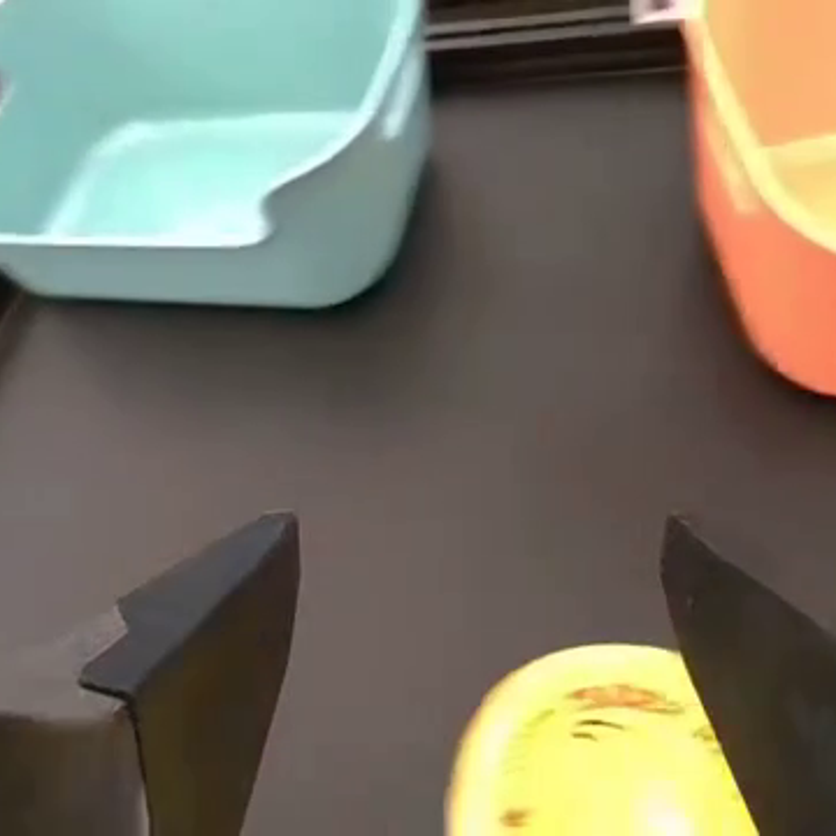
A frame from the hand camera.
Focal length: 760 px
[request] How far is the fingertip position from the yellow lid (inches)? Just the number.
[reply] 1.4
